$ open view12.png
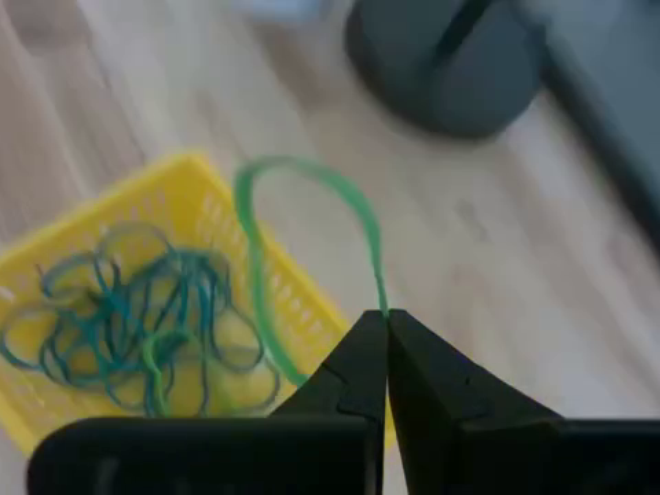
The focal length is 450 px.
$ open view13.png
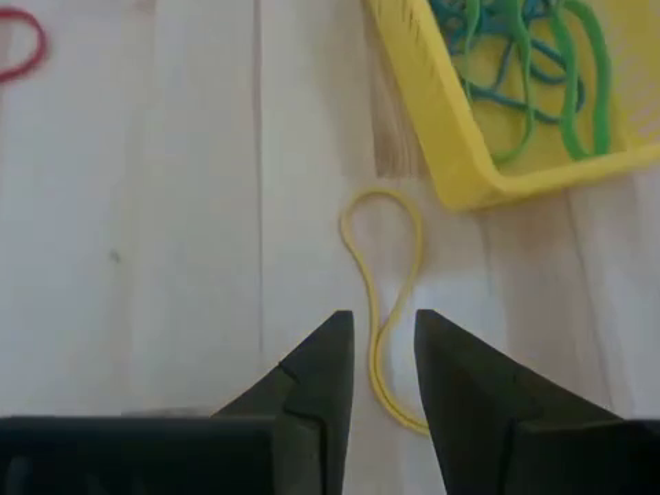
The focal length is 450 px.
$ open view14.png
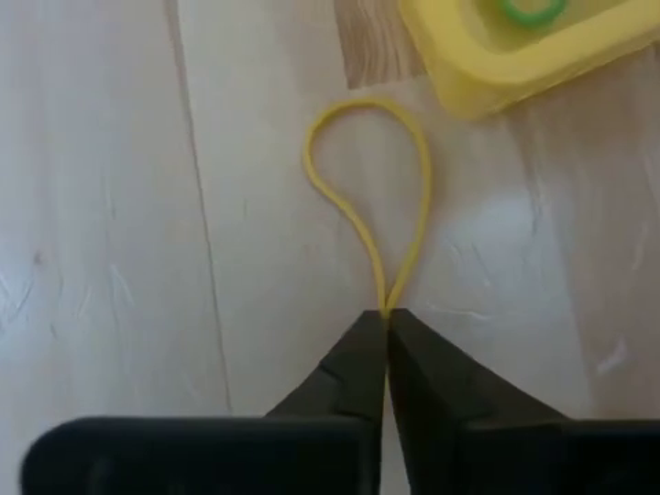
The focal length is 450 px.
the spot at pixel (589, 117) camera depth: 4.2in
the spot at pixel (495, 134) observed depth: 4.3in
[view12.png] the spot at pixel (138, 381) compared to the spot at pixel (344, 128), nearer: the spot at pixel (138, 381)
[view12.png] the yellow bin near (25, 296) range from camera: 6.9in
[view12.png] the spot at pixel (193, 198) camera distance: 8.2in
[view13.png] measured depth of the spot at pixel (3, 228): 6.1in
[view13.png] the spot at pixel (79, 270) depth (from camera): 6.1in
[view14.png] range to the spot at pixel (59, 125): 5.0in
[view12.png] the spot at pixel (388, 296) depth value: 10.5in
